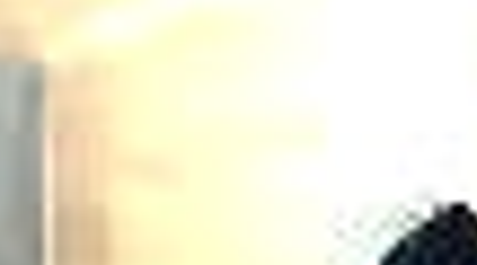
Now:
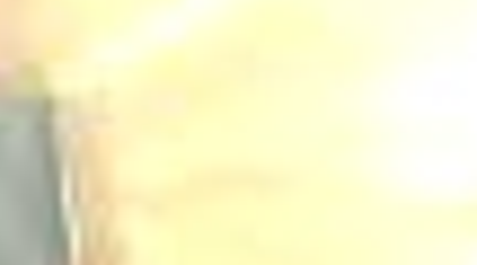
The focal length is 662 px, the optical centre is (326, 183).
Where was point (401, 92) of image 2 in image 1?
[471, 33]
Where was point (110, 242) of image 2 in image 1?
[89, 215]
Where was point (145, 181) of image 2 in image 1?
[149, 141]
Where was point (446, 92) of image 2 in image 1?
out of view
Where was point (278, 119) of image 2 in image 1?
[326, 66]
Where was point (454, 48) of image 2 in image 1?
out of view
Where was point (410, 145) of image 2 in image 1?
out of view
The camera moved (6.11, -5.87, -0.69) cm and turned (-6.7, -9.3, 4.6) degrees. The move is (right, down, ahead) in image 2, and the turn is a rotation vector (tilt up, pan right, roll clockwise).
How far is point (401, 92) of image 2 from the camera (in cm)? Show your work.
In image 1: (471, 33)
Lens distortion: small
With the camera's turn undone = (471, 33) rotated by (6.7, 9.3, -4.6) degrees = (579, -78)
Parallax in x = 579 − 401 = 178 px
Pixels from centre = 579 − 326 = 253 px
Depth = (focal length × move right − pixels from centre × move ahead) ÷ parallax = (662 × 6.11 − 253 × (-0.69)) ÷ 178 = (4044.82 − (-174.57)) ÷ 178 = 4219.39 ÷ 178 = 23.7 cm
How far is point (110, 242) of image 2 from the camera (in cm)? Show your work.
In image 1: (89, 215)
Lens distortion: too large to triangulate
Depth by eye ≈ 41.0 cm
